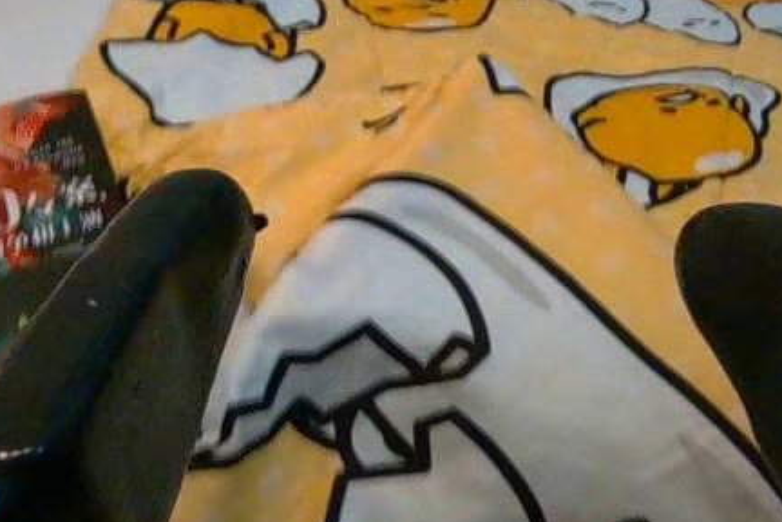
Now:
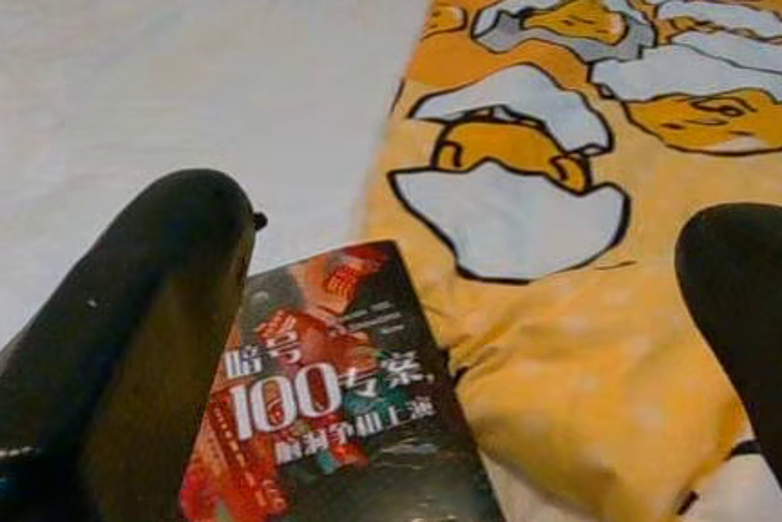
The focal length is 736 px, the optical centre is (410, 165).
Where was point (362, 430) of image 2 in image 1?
[37, 239]
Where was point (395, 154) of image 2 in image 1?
[114, 28]
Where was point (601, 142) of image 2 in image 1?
[313, 19]
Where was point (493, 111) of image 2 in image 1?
out of view
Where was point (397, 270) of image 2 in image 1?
[83, 114]
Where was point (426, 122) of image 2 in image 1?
[148, 0]
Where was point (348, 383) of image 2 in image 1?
[28, 204]
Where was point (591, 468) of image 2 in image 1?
hidden
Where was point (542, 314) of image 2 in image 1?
[208, 142]
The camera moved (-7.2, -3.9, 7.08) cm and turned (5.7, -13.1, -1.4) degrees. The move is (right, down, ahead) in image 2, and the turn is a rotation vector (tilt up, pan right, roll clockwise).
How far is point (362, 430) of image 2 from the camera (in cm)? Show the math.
In image 1: (37, 239)
Lens distortion: small
Corrected for the turn = (37, 239) rotated by (-5.7, 13.1, 1.4) degrees = (224, 298)
Parallax in x = 224 − 362 = -138 px
Pixels from centre = 224 − 410 = -186 px
Depth = (focal length × move right − pixels from centre × move ahead) ÷ parallax = (736 × (-7.2) − (-186) × 7.08) ÷ (-138) = (-5299.2 − (-1316.88)) ÷ (-138) = -3982.32 ÷ (-138) = 28.9 cm
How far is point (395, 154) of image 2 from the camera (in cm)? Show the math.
In image 1: (114, 28)
Lens distortion: small
Corrected for the turn = (114, 28) rotated by (-5.7, 13.1, 1.4) degrees = (301, 104)
Parallax in x = 301 − 395 = -94 px
Pixels from centre = 301 − 410 = -109 px
Depth = (focal length × move right − pixels from centre × move ahead) ÷ parallax = (736 × (-7.2) − (-109) × 7.08) ÷ (-94) = (-5299.2 − (-771.72)) ÷ (-94) = -4527.48 ÷ (-94) = 48.2 cm
